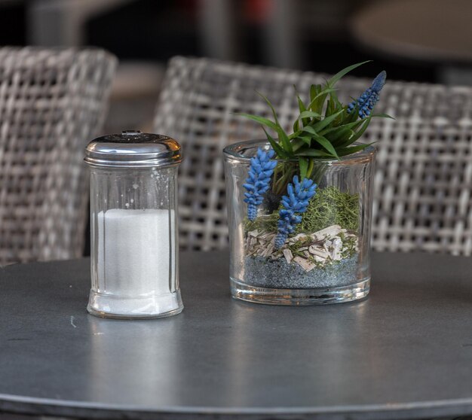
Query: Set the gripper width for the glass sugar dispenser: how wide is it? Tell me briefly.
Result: Measured across, the glass sugar dispenser comes to 63 mm.
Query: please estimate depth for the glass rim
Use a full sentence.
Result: In this image, the depth of the glass rim is roughly 1220 mm.
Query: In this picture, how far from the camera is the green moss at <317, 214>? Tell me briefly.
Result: The depth of the green moss at <317, 214> is 1127 mm.
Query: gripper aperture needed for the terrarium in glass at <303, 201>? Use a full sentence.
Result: The physical width of the terrarium in glass at <303, 201> comes out to 111 mm.
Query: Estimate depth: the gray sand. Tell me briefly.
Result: The gray sand sits 1138 mm from the camera.
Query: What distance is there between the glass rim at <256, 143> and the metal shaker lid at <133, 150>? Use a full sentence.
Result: The vector from the glass rim at <256, 143> to the metal shaker lid at <133, 150> has a length of 136 mm.
